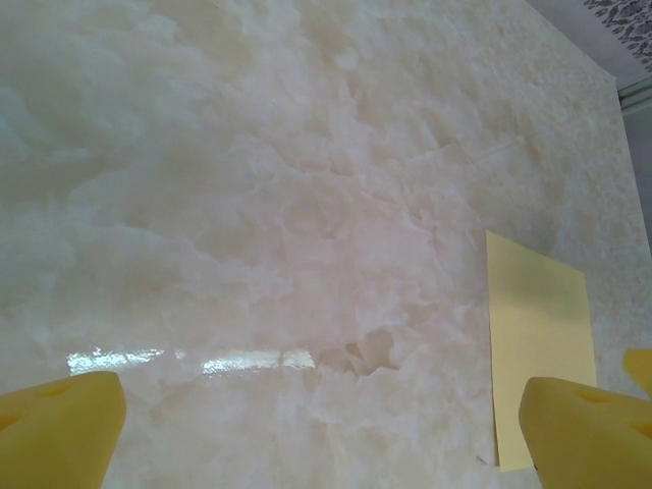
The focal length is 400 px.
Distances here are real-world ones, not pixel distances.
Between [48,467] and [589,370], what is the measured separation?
490 millimetres

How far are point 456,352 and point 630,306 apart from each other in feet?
1.245

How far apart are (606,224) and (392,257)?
0.419 meters

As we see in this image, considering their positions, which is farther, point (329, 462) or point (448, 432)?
point (448, 432)

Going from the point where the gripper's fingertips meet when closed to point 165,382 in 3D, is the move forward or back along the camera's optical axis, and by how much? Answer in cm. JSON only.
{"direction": "forward", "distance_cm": 8.4}

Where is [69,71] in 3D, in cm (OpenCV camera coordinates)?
(-11.3, -8.0, 17.9)

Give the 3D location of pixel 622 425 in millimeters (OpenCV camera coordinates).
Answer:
(51, 30, 67)

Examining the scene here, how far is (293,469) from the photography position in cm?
20.5

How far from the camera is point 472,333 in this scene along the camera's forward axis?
313mm

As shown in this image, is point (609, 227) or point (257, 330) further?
point (609, 227)

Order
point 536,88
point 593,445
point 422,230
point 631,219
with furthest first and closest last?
1. point 631,219
2. point 536,88
3. point 422,230
4. point 593,445

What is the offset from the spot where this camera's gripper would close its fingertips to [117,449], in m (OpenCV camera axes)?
(-0.084, 0.048, 0.069)

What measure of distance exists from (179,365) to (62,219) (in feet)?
0.264

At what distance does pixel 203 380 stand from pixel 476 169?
29.6 cm

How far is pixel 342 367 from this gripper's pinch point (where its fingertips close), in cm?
14.6

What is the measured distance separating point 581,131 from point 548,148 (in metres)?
0.124

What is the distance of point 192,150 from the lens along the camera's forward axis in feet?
0.676

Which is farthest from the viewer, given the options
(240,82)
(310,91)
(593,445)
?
(310,91)

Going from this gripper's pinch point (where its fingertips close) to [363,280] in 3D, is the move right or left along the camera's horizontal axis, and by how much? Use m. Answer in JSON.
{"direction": "right", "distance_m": 0.027}

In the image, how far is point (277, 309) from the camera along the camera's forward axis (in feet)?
0.714

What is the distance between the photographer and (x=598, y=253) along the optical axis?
49.3 cm

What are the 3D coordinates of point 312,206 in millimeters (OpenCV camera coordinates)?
(-4, -25, 245)

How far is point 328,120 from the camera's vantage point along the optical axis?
0.266m

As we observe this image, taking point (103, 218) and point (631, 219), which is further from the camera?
point (631, 219)

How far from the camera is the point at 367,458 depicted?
0.233 metres

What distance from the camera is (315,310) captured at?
23.2 centimetres

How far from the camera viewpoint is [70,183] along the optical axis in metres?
0.171
